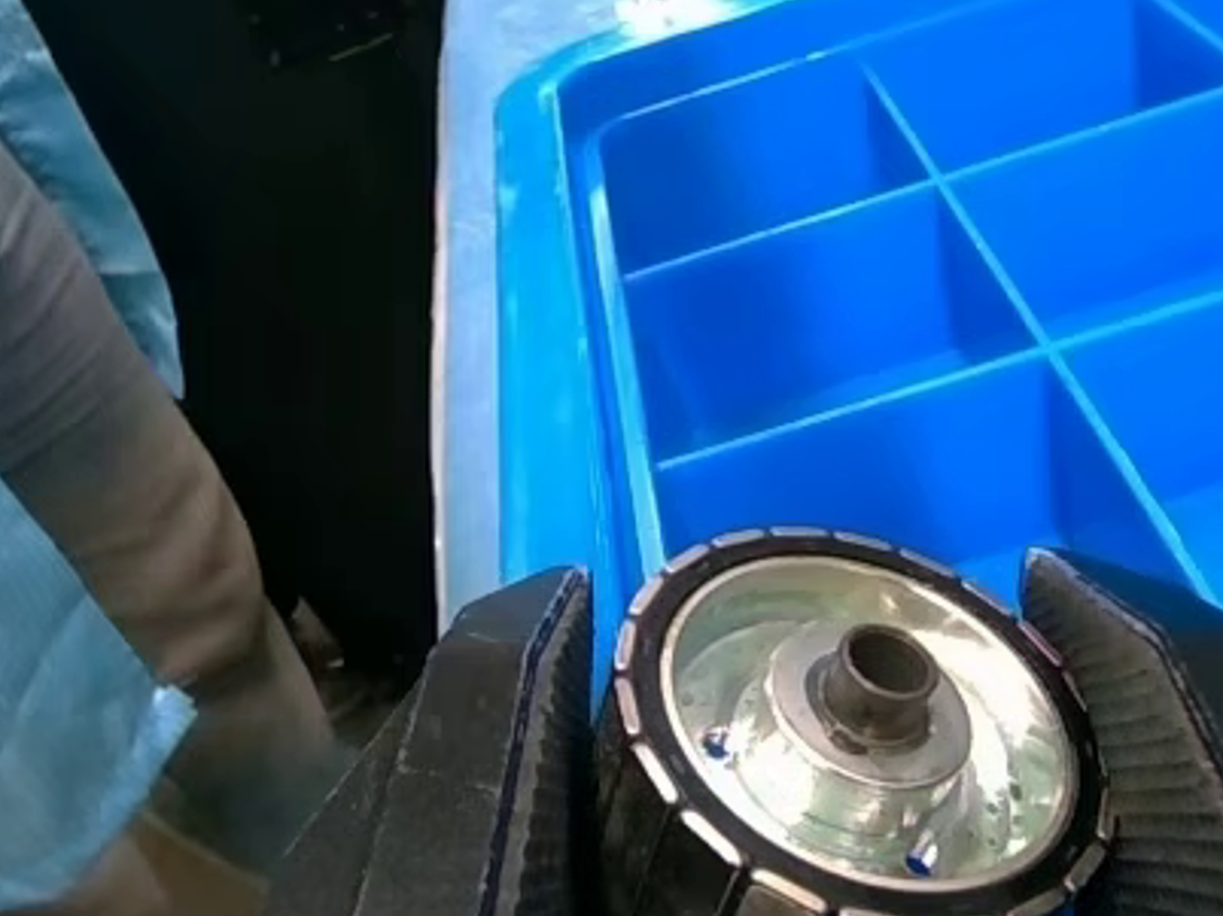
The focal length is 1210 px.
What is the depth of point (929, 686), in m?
0.077
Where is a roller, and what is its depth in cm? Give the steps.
Position in the image: (856, 792)
Edges: (598, 766), (1095, 868)
Apparent span = √((1095 - 598)² + (868 - 766)²) = 507 px
Real span ≈ 3.3 cm
Depth = focal length × real span / apparent span = 1210 × 3.3 / 507 = 7.9 cm
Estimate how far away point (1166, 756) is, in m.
0.074
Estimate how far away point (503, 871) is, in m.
0.065
